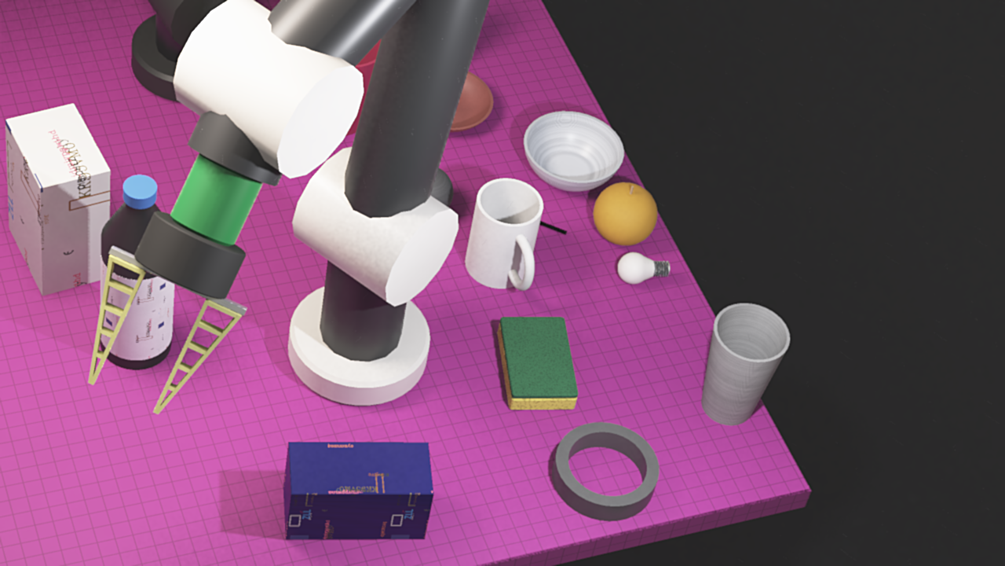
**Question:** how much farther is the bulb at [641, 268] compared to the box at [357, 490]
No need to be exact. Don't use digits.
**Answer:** one foot

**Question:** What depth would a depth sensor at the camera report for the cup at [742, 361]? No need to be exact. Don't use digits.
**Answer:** seven feet

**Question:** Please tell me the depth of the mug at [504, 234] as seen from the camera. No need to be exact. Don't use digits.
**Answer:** seven feet

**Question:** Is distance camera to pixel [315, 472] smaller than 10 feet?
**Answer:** yes

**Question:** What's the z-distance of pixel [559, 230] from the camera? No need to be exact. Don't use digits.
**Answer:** eight feet

